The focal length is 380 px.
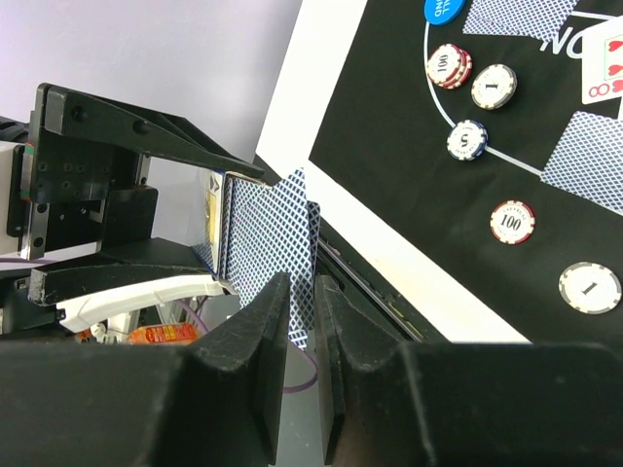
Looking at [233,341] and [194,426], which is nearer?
[194,426]

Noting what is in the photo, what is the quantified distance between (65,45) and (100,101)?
18.64 inches

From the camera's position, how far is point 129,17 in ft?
1.865

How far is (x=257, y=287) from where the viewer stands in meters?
0.193

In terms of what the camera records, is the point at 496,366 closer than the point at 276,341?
Yes

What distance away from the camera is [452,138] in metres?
0.396

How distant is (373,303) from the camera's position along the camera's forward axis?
495mm

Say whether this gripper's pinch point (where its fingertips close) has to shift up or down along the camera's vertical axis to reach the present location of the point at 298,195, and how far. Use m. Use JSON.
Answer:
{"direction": "up", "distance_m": 0.035}

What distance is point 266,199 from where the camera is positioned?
0.189 m

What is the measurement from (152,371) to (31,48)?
677 mm

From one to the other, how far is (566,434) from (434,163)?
422mm

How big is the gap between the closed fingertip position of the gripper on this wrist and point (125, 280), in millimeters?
143

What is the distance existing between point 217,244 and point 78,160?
0.296 feet

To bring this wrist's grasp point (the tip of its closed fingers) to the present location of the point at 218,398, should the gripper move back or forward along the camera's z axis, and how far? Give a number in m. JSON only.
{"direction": "back", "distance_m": 0.102}

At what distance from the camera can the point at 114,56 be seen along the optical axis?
58.5 cm

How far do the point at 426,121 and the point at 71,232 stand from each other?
0.365 m

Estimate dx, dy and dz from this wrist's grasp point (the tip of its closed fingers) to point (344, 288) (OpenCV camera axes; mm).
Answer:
(51, 60, 388)

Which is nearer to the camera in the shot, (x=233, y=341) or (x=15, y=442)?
(x=15, y=442)

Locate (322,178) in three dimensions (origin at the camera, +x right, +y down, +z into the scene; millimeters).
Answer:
(20, -81, 581)

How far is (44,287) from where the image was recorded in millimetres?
204

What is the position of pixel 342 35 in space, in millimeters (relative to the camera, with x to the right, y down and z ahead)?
(48, -285, 552)

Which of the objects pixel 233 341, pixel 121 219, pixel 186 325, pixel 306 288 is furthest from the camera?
pixel 186 325

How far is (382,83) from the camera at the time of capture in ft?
1.604

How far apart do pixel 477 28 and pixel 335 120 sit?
22.4 centimetres

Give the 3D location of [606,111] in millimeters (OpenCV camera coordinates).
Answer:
(234, -95, 298)

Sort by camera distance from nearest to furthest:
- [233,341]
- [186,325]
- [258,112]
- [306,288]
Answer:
[233,341] < [306,288] < [258,112] < [186,325]

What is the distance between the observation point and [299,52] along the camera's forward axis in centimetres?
63.6
